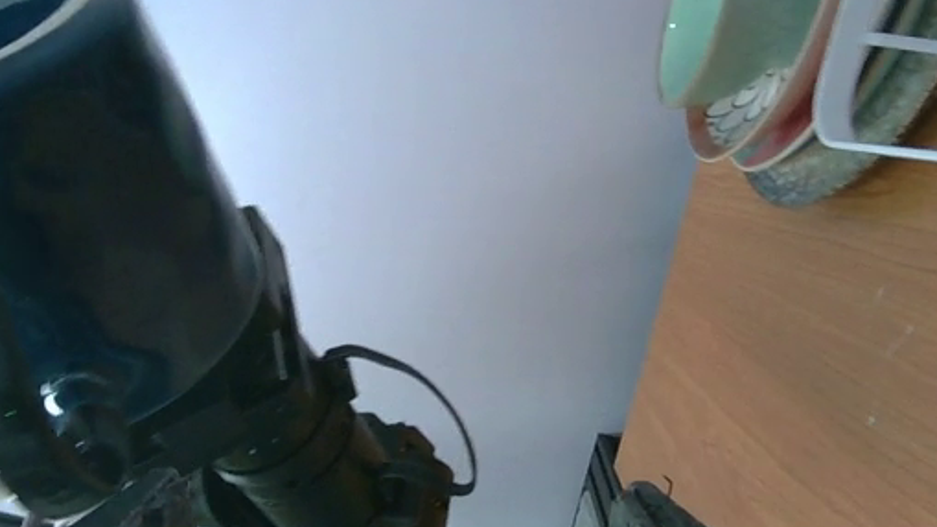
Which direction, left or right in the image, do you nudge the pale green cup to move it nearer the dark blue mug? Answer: left
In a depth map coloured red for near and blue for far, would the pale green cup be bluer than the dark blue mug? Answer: yes
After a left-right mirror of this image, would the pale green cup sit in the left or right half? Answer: left
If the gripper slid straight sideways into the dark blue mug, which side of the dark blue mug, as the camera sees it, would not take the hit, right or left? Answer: left
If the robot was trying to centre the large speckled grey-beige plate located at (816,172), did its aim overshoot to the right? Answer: no
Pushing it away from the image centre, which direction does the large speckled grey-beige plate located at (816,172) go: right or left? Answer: right
